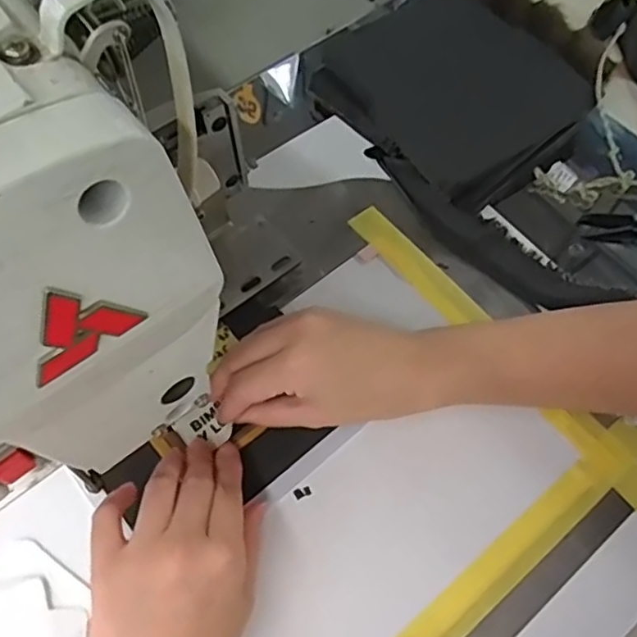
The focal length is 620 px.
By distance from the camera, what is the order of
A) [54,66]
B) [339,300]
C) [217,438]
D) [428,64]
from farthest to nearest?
[428,64] > [339,300] > [217,438] > [54,66]

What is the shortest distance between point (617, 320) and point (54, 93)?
0.29 meters

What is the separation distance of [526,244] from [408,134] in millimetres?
119

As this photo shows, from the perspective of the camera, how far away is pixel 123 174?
166 millimetres

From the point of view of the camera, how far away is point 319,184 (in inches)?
18.52

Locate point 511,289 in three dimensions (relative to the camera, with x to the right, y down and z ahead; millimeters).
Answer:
(136, -20, 432)

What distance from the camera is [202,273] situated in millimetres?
214

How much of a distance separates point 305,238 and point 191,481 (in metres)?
0.20

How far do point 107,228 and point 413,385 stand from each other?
20.7cm

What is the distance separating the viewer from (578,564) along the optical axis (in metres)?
0.35

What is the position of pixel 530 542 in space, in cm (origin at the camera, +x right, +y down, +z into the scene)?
(12.2, 12.9, 35.1)

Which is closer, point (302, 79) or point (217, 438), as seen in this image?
point (217, 438)

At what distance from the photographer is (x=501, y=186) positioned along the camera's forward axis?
1.523 feet

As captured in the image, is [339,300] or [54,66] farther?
[339,300]

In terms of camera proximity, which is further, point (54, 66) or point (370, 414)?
point (370, 414)

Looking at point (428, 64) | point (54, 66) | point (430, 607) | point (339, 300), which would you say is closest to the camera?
point (54, 66)

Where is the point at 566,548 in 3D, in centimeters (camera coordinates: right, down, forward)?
(14.3, 13.3, 34.9)

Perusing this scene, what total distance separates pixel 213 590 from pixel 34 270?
0.19 metres

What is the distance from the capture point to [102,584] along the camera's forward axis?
11.51 inches

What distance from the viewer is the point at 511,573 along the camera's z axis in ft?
1.13

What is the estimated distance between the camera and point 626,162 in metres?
0.50

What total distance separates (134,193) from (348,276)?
0.27 m

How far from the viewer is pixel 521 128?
472 millimetres
